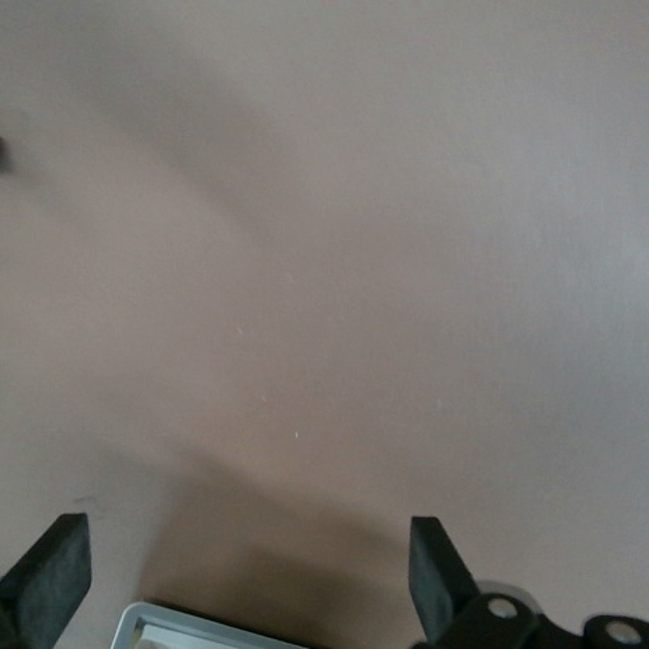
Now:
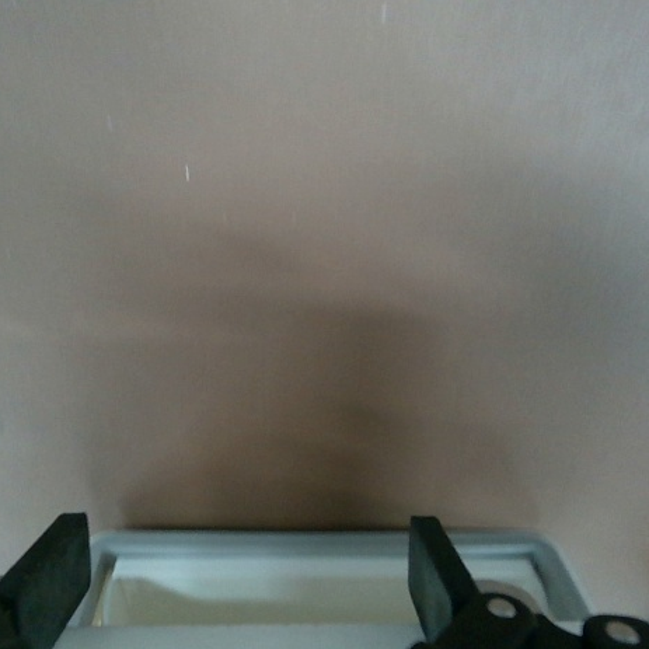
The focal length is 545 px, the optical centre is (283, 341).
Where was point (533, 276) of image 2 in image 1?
[480, 542]
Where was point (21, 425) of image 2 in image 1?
[118, 521]
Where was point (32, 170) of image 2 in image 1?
[207, 400]
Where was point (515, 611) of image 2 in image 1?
on the gripper
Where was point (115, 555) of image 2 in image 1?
[145, 622]
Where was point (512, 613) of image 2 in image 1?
on the gripper
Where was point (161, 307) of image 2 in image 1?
[248, 489]
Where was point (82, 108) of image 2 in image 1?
[253, 384]
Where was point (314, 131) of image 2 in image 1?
[382, 437]
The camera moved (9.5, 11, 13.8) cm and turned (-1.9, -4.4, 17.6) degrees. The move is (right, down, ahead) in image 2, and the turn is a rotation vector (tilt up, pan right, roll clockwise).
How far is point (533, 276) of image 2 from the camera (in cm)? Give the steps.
Same point in image 1: (480, 542)
Lens distortion: small
With the camera's turn undone = (480, 542) rotated by (1.9, 4.4, -17.6) degrees = (577, 452)
Disparity in y = 452 - 276 = 176 px
Pixels from centre = 452 - 341 = 111 px
Depth = (focal length * move down - pixels from centre * move ahead) / disparity = (545 * 11 - 111 * 13.8) / 176 = (5995 - 1531.8) / 176 = 4463.2 / 176 = 25.4 cm
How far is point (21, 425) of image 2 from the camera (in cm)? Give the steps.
Same point in image 1: (118, 521)
Lens distortion: small
With the camera's turn undone = (118, 521) rotated by (1.9, 4.4, -17.6) degrees = (221, 533)
Disparity in x = 221 - 21 = 200 px
Pixels from centre = 221 - 283 = -62 px
Depth = (focal length * move right - pixels from centre * move ahead) / disparity = (545 * 9.5 - (-62) * 13.8) / 200 = (5177.5 - (-855.6)) / 200 = 6033.1 / 200 = 30.2 cm
